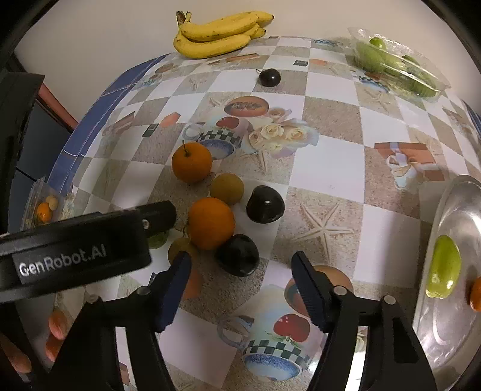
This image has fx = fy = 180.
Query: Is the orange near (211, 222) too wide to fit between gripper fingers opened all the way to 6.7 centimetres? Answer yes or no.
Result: no
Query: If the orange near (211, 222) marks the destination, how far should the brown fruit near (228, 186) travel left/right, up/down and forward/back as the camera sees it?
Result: 0.9 centimetres left / 2.5 centimetres down / 2.2 centimetres back
